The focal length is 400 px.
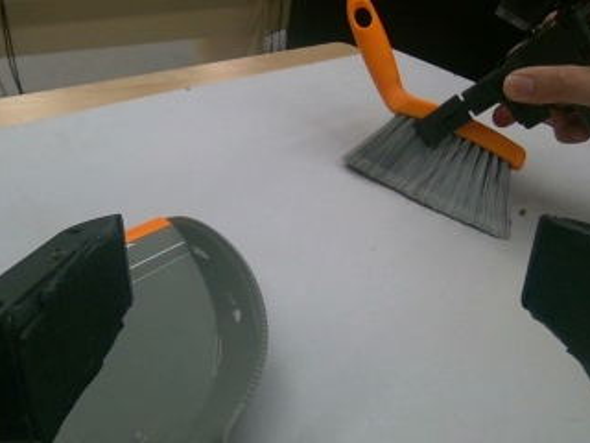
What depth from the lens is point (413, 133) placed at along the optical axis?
33.9 centimetres

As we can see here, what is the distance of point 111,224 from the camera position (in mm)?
83

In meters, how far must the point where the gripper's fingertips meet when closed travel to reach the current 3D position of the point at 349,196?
0.218

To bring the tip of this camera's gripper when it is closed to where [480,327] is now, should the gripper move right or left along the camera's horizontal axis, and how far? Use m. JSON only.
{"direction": "right", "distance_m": 0.104}

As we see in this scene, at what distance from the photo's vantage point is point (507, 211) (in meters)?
0.328

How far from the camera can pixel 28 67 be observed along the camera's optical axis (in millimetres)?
1279

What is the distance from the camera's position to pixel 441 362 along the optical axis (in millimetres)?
218

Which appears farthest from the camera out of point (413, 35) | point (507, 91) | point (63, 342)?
point (413, 35)

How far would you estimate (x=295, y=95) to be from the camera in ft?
1.554

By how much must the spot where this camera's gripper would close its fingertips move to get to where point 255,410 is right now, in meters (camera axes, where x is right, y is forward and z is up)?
(-0.025, 0.070, -0.085)

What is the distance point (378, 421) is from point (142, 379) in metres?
0.112

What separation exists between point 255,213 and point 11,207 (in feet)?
0.532

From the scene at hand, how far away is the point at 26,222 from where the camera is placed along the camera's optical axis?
0.250 m

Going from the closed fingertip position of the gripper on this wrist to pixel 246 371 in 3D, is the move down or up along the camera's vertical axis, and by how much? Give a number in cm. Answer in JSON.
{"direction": "down", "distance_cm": 6.2}

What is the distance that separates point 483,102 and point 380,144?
86 mm

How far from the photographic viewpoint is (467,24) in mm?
905

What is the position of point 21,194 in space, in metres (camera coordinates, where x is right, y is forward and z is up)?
(-0.189, 0.269, 0.018)

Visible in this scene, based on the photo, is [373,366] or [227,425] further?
[373,366]

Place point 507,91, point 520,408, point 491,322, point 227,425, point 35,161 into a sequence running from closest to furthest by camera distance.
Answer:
1. point 227,425
2. point 520,408
3. point 491,322
4. point 507,91
5. point 35,161

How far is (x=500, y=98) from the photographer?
0.292 m

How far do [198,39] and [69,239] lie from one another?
172.3 cm

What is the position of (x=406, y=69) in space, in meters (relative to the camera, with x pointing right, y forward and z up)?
(0.168, 0.607, 0.230)

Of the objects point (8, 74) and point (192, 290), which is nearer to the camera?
point (192, 290)

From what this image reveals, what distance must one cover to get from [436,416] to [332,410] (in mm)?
51

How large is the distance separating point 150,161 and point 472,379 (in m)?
0.273

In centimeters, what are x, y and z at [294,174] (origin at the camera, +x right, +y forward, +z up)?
(-0.1, 33.9, 4.0)
